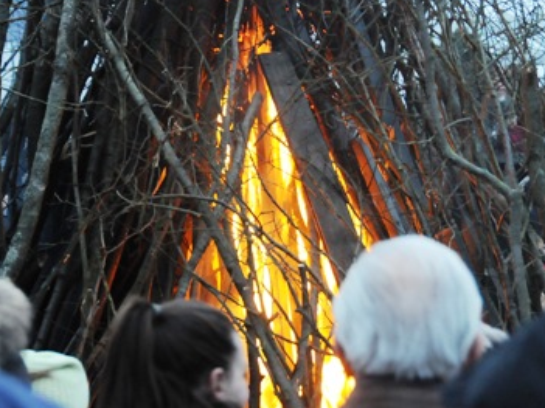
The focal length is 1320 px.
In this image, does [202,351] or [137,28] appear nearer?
[202,351]

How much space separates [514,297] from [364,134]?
1296mm

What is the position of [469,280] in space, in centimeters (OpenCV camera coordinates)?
(39, 15, 265)

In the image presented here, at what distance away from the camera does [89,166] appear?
808 centimetres

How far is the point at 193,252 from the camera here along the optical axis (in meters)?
7.60

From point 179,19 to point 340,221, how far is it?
5.27 ft

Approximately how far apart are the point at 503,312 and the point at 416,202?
31.0 inches

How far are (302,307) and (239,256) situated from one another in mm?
819

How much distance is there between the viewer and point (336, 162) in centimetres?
787

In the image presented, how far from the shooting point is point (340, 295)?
271cm

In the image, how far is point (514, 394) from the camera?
1.82 m

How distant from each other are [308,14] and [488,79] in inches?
62.9

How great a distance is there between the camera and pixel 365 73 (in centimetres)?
749

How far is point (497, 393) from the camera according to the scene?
1823 millimetres

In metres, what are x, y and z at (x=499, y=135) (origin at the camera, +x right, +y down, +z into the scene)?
(1.28, -0.39, 7.46)

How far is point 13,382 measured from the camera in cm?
134

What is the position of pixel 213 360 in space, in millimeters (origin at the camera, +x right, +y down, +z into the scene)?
(-148, 393, 3310)

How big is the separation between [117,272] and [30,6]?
1.83 metres

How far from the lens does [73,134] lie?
804cm

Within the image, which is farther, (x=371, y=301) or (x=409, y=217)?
(x=409, y=217)

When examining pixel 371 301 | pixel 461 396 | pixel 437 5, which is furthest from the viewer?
pixel 437 5

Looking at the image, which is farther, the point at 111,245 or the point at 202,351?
the point at 111,245

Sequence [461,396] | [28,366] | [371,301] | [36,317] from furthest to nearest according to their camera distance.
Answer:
[36,317] → [28,366] → [371,301] → [461,396]
